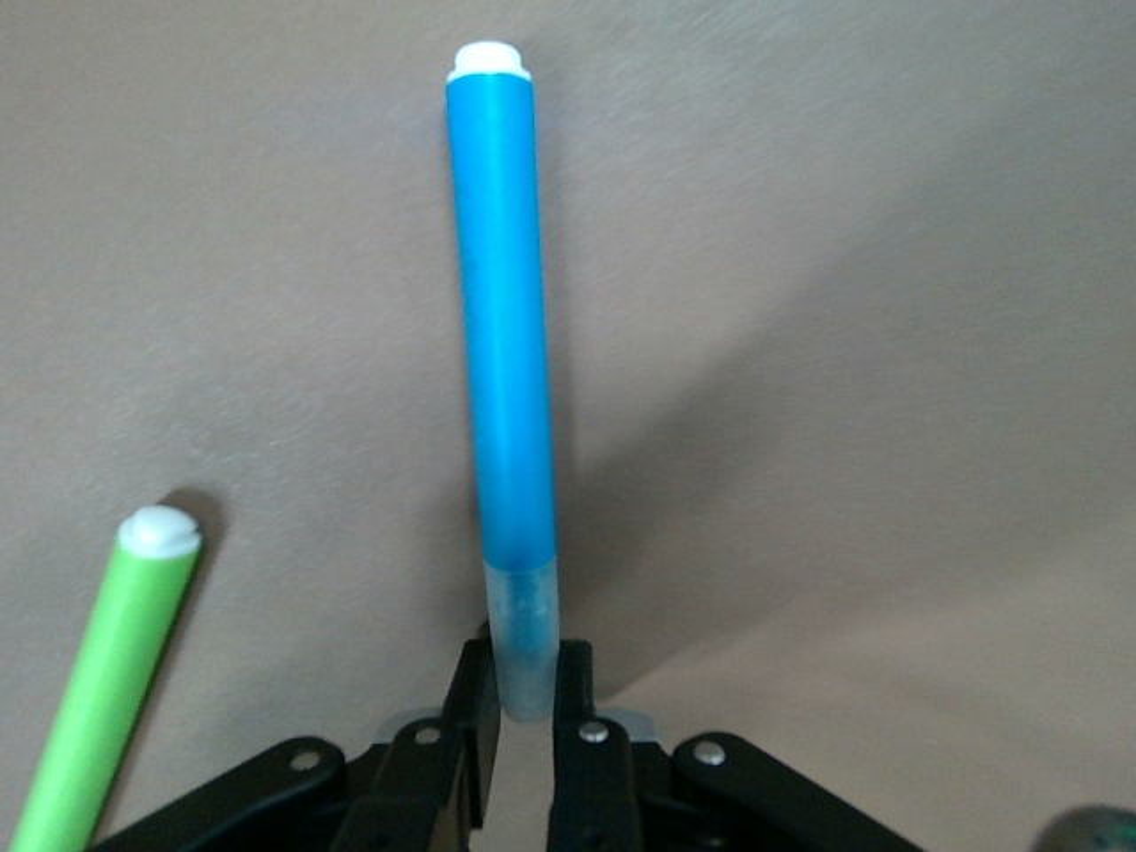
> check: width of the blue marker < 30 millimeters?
Yes
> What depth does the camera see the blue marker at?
Around 120 millimeters
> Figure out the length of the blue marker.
Around 130 millimeters
